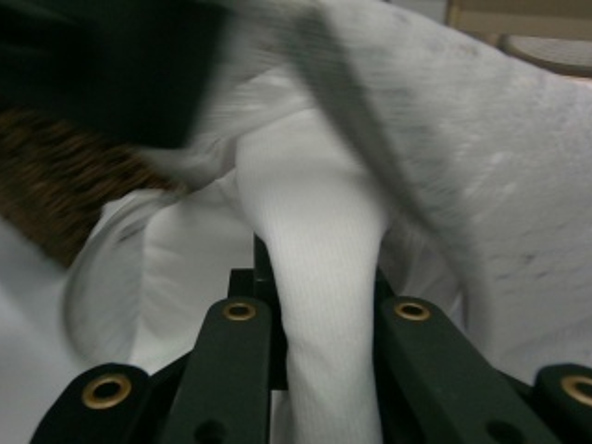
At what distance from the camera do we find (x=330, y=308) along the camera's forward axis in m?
0.075

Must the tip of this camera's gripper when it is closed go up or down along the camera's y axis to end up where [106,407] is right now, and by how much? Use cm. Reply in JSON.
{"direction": "down", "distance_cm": 1.8}

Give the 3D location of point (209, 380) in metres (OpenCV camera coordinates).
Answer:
(-0.012, 0.022, 0.055)

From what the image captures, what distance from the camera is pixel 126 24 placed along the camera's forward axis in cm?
4.9

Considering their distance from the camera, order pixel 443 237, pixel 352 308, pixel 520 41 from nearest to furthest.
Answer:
pixel 352 308 → pixel 443 237 → pixel 520 41

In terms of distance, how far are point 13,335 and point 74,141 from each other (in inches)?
4.28

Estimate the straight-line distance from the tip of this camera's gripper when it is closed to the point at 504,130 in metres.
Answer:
0.096

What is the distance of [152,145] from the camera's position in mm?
59

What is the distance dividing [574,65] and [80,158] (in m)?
1.752

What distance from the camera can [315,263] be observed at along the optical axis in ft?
0.263

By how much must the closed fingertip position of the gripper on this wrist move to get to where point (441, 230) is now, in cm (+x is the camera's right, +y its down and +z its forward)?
(4.6, -0.4, 2.1)

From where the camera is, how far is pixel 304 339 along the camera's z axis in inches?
2.86

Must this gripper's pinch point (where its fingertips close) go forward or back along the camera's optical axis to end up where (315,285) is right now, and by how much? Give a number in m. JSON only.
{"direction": "back", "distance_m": 0.035}

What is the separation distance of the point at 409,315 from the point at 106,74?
0.064m

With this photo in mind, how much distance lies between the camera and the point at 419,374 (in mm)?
59

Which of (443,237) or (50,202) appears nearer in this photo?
(443,237)

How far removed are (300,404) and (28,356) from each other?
7.41 inches

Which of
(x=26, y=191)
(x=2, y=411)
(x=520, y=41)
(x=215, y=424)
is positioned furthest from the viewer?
(x=520, y=41)

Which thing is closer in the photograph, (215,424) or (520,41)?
(215,424)

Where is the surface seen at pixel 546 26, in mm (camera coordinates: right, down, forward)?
(693, -543, 1164)

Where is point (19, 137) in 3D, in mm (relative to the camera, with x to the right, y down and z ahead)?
(-135, -41, 186)

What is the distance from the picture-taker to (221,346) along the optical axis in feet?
0.205

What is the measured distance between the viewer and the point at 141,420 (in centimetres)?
5.1

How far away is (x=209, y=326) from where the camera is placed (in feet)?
0.222

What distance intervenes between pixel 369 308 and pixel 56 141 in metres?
0.189

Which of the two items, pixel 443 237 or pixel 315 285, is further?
pixel 443 237
